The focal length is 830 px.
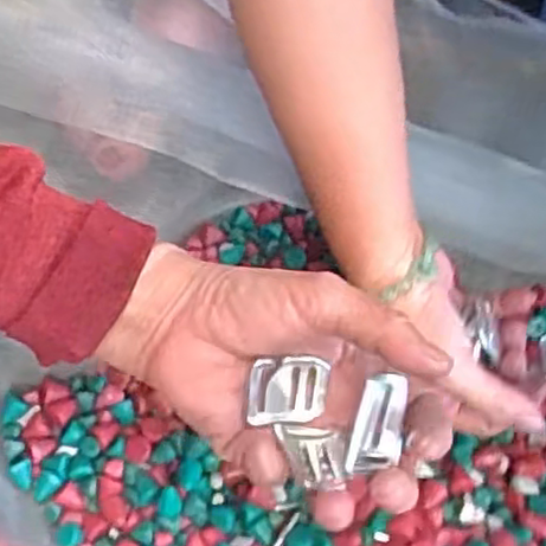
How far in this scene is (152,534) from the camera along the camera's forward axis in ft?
1.421

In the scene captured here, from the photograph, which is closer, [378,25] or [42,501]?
[378,25]

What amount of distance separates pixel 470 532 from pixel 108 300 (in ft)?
0.769

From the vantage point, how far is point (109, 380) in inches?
18.20

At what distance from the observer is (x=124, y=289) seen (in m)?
0.325

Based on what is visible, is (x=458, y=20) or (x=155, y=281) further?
(x=458, y=20)

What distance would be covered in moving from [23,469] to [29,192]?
185mm

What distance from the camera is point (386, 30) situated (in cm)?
34.7

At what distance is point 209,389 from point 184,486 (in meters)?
0.136

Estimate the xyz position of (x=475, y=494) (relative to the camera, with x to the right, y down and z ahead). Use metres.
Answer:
(0.108, 0.118, 0.446)

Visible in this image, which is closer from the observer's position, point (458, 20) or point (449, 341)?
point (449, 341)

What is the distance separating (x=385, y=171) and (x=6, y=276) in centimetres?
16.9

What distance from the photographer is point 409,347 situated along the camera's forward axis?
29.6cm

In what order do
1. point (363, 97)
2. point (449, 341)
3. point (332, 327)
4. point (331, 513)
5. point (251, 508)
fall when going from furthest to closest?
1. point (251, 508)
2. point (449, 341)
3. point (363, 97)
4. point (332, 327)
5. point (331, 513)

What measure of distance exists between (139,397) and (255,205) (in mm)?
139

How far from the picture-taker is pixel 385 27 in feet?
1.133

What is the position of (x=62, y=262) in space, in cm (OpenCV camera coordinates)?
(-8.2, -0.4, 32.0)

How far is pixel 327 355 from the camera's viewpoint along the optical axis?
33.7cm

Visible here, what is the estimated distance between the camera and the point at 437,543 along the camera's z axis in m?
0.423

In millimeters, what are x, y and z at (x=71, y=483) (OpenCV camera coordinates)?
(-109, 114, 442)

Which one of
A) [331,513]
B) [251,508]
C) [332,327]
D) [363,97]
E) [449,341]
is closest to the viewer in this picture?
[331,513]

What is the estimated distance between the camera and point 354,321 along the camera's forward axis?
308mm

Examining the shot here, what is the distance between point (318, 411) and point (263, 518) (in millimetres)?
121
